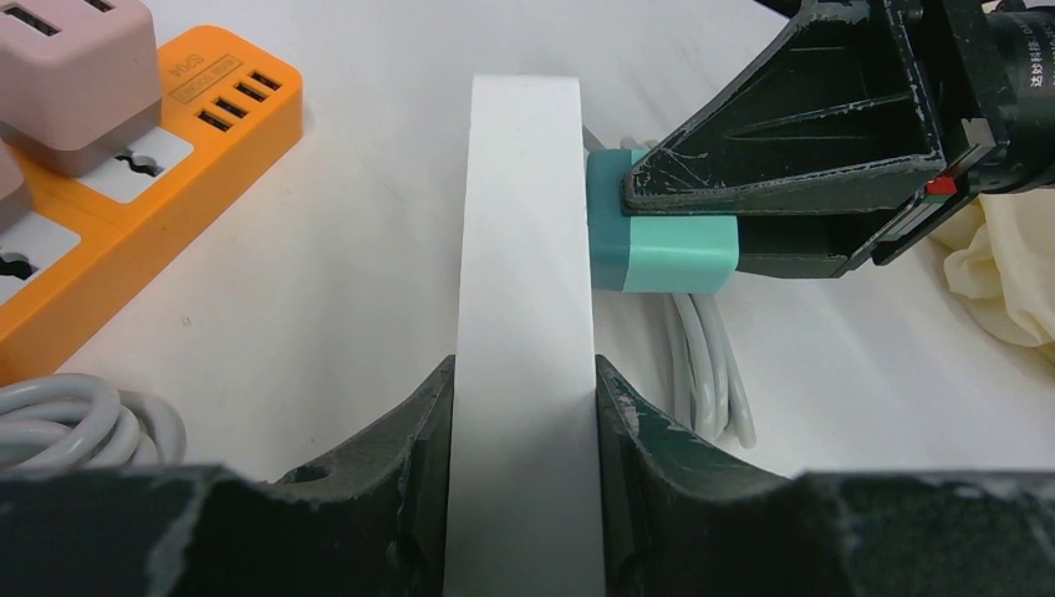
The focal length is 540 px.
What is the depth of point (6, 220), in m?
0.153
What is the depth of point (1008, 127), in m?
0.140
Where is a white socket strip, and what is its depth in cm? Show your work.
Location: (521, 212)
Edges: (457, 336), (594, 336)
Apparent span = 594 − 457 = 137 px
Actual span ≈ 3.0 cm
Depth = focal length × actual span / apparent span = 540 × 3.0 / 137 = 11.8 cm
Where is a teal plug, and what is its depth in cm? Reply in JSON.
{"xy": [678, 255], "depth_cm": 15.5}
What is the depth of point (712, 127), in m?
0.162
